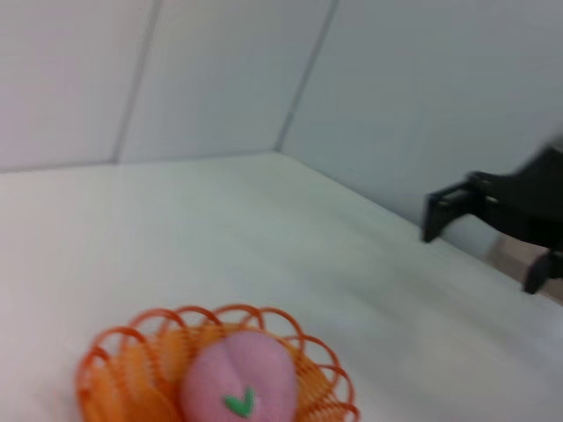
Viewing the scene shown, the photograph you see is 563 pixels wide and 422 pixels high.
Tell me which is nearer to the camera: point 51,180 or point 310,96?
point 51,180

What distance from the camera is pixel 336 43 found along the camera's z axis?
860 millimetres

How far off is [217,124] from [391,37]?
31.4cm

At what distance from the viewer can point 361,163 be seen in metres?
0.881

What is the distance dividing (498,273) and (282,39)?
462 millimetres

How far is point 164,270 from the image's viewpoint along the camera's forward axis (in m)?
0.435

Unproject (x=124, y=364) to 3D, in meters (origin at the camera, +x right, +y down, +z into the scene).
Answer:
(-0.080, 0.080, 0.284)

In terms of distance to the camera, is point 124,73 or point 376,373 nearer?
point 376,373

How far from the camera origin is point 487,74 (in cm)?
78.4

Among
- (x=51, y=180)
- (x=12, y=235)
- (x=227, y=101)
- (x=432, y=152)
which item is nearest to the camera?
(x=12, y=235)

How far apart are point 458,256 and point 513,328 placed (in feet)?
0.602

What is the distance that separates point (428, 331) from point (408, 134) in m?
0.399

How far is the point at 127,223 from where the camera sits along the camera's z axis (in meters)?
0.480

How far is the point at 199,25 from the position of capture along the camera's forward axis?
598 millimetres

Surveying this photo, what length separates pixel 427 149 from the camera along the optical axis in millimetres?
837

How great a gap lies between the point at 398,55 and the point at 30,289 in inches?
25.89

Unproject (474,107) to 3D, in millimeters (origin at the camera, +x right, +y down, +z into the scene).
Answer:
(294, -157, 799)

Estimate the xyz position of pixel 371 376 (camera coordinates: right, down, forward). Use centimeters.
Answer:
(7.4, 12.7, 41.8)

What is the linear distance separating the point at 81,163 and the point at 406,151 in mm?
506

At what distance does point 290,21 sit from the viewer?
0.759 metres

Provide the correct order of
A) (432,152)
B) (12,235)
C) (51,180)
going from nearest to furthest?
(12,235) < (51,180) < (432,152)

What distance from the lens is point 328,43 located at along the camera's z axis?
2.837 ft
